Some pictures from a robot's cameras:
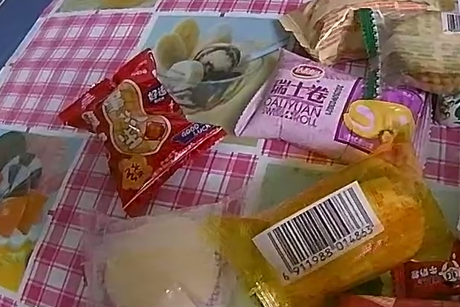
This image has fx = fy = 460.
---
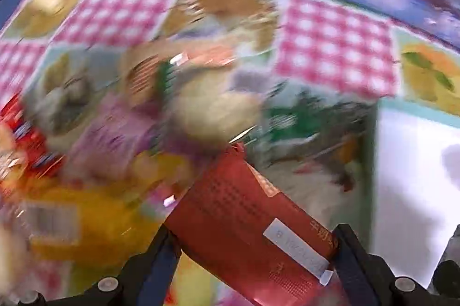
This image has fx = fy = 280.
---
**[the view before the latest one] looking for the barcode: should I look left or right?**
Right.

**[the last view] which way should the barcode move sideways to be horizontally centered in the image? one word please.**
Right.

